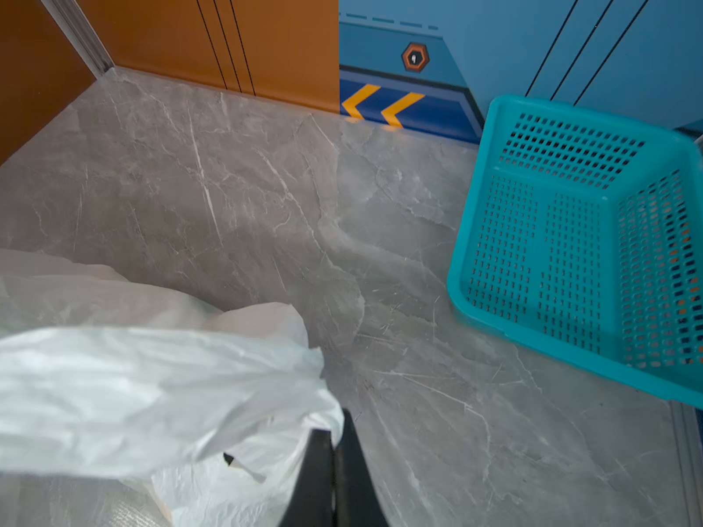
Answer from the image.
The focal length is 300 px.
- Determine whether the spot at (127, 236) or the spot at (70, 109) is closer to the camera.
- the spot at (127, 236)
- Determine whether the spot at (421, 429) or the spot at (3, 63) is closer to the camera.
- the spot at (421, 429)
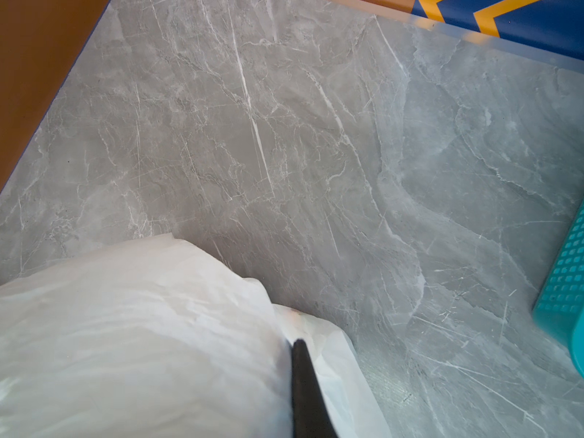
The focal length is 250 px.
- Determine whether the spot at (419, 417) or the spot at (206, 172) is closer to the camera.
- the spot at (419, 417)
- Determine whether the spot at (417, 344) or the spot at (125, 168) is closer to the camera.
- the spot at (417, 344)
